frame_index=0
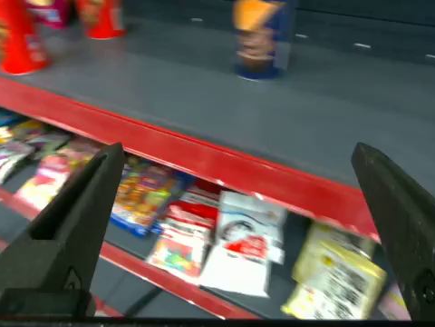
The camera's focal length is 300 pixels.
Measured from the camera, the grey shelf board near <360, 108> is 36.8 cm away.
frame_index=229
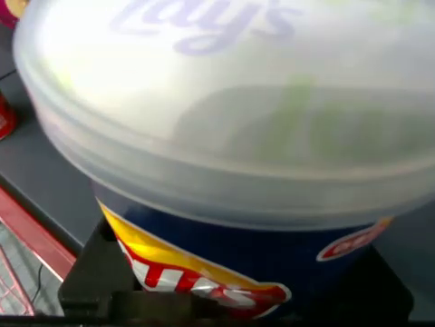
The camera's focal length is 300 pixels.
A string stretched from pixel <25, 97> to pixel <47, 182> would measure 14.3 cm.
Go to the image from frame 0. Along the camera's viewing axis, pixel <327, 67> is 45.1 cm out.
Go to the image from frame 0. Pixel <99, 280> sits 103.0 cm from the camera.
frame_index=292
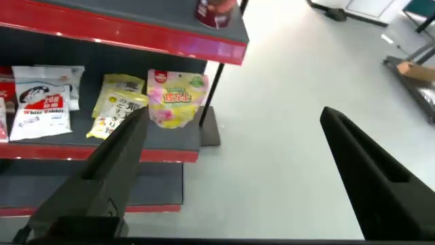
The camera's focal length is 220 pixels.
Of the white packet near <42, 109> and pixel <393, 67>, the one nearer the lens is the white packet near <42, 109>.
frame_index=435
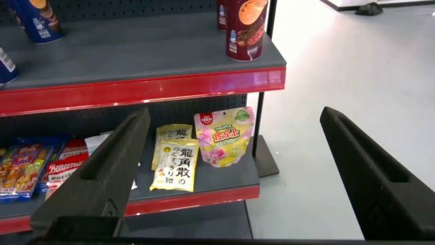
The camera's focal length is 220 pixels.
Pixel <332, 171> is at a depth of 138.1 cm.
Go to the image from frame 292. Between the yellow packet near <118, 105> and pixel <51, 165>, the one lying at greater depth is pixel <51, 165>.
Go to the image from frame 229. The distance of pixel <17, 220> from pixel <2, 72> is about 24.7 cm.
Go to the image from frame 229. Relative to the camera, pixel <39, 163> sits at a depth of 29.5 cm.
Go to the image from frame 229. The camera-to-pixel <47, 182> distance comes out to 28.1 cm.
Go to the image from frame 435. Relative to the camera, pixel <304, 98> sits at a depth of 181.8 cm.
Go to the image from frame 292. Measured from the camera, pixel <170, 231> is 109.1 cm away.
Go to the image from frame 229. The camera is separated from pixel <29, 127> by 32.5 cm.
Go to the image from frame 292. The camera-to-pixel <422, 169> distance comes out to 194.7 cm.
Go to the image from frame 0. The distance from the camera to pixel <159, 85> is 40.5 cm.
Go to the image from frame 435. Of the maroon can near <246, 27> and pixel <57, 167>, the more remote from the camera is pixel <57, 167>.
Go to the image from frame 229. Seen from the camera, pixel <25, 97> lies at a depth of 35.4 cm.
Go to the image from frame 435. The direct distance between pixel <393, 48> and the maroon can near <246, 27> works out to 275.1 cm.
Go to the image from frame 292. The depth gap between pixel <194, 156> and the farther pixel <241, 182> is 59.2 cm.
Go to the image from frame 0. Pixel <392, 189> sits 10.0 cm from the camera.
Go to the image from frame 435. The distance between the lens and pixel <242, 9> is 33.5 cm.
